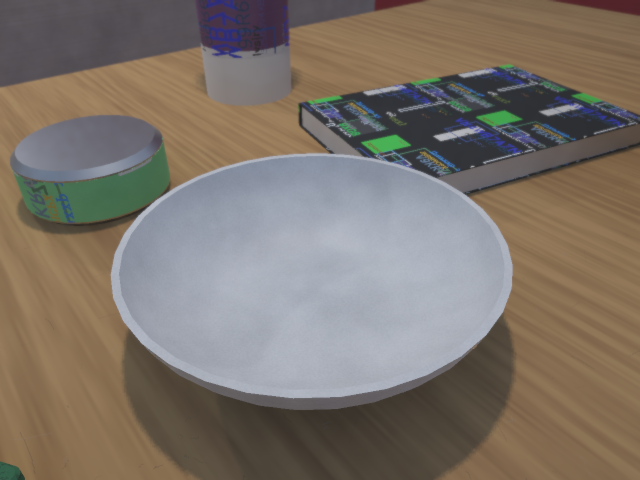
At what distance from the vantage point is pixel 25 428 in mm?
188

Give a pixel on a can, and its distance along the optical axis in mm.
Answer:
(91, 169), 277 mm

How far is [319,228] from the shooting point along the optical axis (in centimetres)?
27.6

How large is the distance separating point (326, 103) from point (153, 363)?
0.818ft

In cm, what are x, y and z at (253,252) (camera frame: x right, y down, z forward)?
(-3.4, 0.6, 26.4)

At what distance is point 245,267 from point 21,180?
13.7 centimetres

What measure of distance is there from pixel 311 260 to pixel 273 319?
4.5 cm

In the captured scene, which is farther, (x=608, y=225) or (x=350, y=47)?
(x=350, y=47)

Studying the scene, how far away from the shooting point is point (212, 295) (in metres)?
0.24

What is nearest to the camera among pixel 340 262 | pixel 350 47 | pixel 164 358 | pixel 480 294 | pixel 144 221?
pixel 164 358

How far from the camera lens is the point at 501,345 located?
21.9 cm

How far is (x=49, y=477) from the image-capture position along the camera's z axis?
0.17 meters

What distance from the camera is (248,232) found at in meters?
0.27

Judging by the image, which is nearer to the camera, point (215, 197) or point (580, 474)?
point (580, 474)

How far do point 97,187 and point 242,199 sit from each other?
80 mm

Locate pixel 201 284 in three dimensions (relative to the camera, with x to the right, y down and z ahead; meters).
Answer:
(-0.055, 0.020, 0.239)

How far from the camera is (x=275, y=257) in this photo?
0.26 meters

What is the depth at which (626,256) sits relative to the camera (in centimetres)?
26.9
